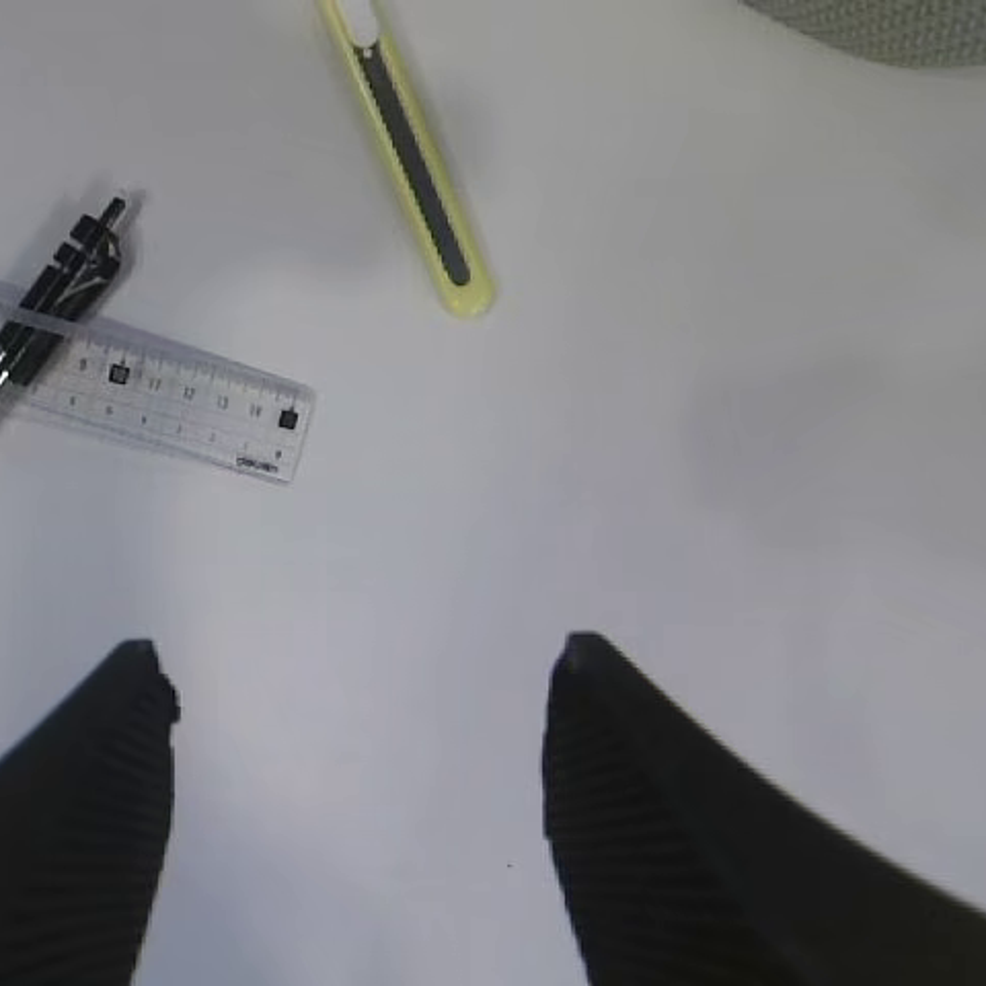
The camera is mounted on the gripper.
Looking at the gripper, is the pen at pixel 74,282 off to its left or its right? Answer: Left, I think.
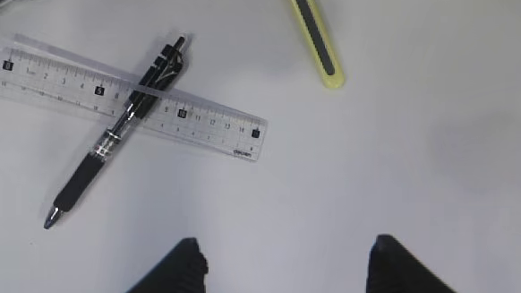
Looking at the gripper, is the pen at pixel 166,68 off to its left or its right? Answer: Left, I think.
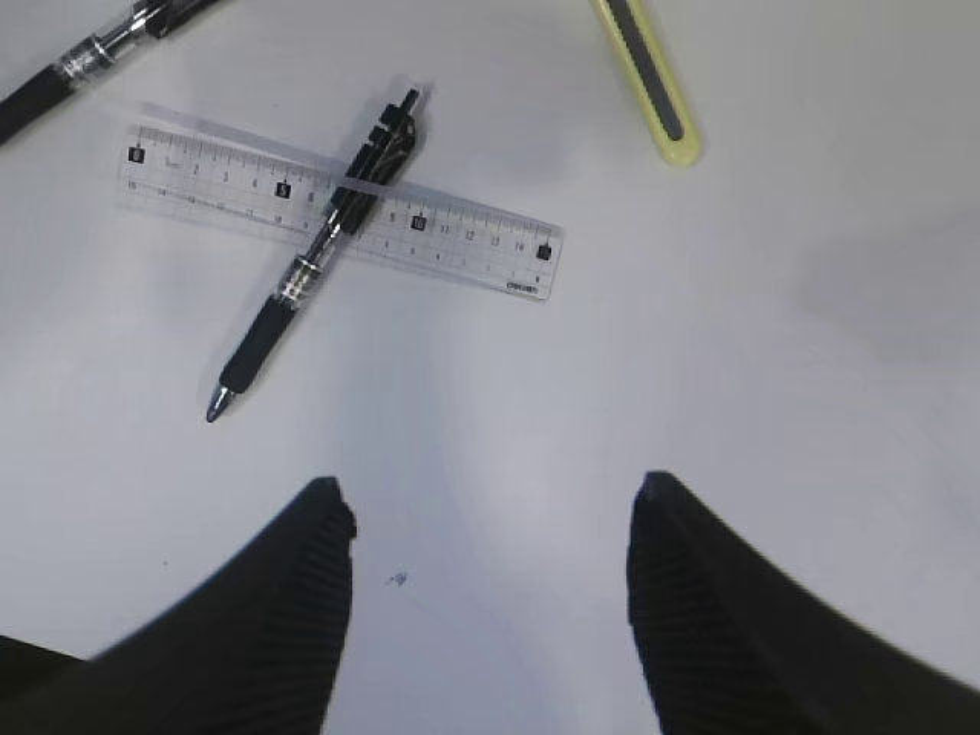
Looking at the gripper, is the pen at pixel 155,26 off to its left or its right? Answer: Left, I think.
